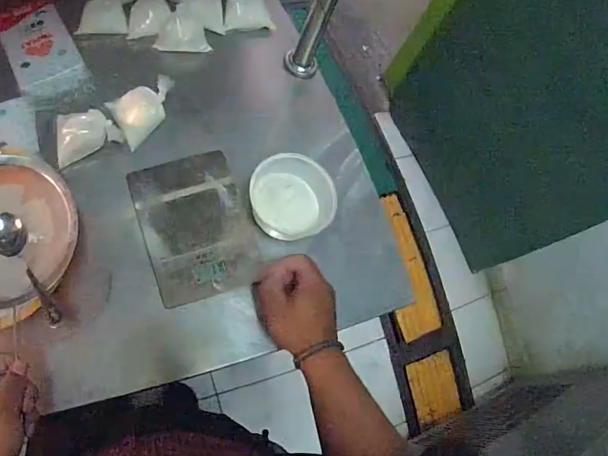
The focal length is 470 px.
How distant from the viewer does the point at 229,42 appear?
0.70 m

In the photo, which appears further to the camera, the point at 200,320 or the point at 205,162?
the point at 205,162

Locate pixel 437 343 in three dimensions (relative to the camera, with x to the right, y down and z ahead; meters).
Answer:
(0.459, 0.359, 1.468)

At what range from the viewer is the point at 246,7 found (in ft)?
2.32

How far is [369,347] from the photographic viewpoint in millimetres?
1467

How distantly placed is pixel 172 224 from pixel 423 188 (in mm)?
1194

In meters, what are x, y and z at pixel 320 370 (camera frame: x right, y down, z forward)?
(0.022, 0.150, 0.484)

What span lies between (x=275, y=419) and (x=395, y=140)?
1.03m

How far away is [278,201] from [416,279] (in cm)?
105.0

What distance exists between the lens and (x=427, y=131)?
1.57 m

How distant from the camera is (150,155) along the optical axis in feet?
1.98

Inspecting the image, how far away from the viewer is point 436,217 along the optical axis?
156.0cm

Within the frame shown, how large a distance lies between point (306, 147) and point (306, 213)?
12.8cm

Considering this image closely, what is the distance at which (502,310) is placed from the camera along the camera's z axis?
1498 millimetres

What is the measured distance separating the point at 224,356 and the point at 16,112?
45.6 cm

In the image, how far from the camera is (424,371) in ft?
4.70

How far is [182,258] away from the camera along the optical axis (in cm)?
56.6

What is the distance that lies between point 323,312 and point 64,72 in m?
0.51

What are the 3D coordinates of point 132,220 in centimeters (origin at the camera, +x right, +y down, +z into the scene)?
(-21.7, -1.1, 56.2)
